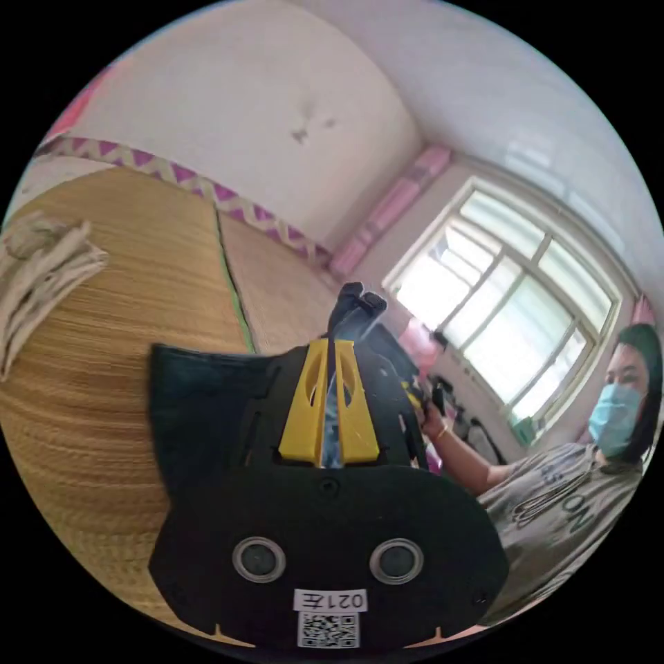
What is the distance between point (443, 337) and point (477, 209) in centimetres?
195.5

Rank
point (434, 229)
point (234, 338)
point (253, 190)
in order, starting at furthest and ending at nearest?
point (434, 229), point (253, 190), point (234, 338)

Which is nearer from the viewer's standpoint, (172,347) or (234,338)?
(172,347)

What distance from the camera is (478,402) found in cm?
185.5

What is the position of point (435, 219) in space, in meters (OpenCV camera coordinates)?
(1.350, -1.587, 2.143)

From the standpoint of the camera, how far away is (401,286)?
2585 mm

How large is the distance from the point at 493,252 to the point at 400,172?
1811mm

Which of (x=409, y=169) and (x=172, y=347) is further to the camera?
(x=409, y=169)

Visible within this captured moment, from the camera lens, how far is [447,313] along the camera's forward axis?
7.260 ft

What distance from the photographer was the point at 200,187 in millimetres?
1292

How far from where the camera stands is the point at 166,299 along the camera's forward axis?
0.402 metres

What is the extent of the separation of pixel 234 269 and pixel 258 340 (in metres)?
0.466

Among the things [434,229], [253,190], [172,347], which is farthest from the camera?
[434,229]

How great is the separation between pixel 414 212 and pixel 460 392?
247.0 centimetres

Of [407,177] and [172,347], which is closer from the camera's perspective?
[172,347]

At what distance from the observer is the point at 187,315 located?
1.410ft

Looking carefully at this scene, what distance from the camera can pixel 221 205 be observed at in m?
1.566

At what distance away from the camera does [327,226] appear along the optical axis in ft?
8.146

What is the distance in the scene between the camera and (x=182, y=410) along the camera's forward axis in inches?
10.06

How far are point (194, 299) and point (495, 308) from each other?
2708mm

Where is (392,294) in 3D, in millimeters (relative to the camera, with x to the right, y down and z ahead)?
(771, -581, 2524)

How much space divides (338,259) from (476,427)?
2.859 m

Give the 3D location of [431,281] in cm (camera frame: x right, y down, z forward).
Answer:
(129.4, -75.8, 238.2)
